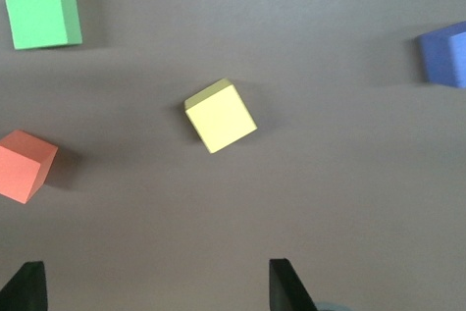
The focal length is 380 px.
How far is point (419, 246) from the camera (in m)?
0.54
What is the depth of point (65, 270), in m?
0.56
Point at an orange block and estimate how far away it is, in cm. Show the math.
Location: (21, 159)
Opposite edges: (5, 196), (31, 135)
Apparent span = √((31 − 5)² + (196 − 135)²) = 66 px
True span ≈ 8.3 cm
Depth = focal length × true span ÷ apparent span = 380 × 8.3 ÷ 66 = 47.8 cm
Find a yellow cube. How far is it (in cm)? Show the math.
Location: (222, 120)
Opposite edges: (195, 129), (243, 102)
Apparent span = √((243 − 195)² + (129 − 102)²) = 55 px
True span ≈ 6.2 cm
Depth = focal length × true span ÷ apparent span = 380 × 6.2 ÷ 55 = 42.8 cm
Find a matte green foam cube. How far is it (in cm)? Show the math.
Location: (42, 15)
Opposite edges: (10, 22), (77, 14)
Apparent span = √((77 − 10)² + (22 − 14)²) = 67 px
True span ≈ 7.4 cm
Depth = focal length × true span ÷ apparent span = 380 × 7.4 ÷ 67 = 42.0 cm
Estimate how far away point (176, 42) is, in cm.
47.1
